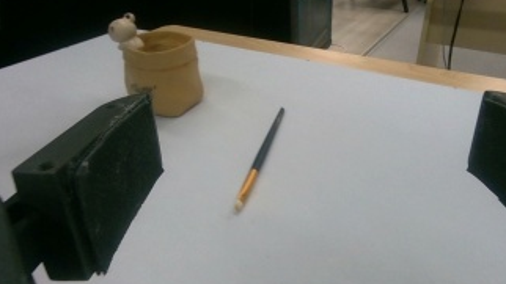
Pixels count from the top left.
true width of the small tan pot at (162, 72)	0.079 metres
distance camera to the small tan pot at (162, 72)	0.348 metres
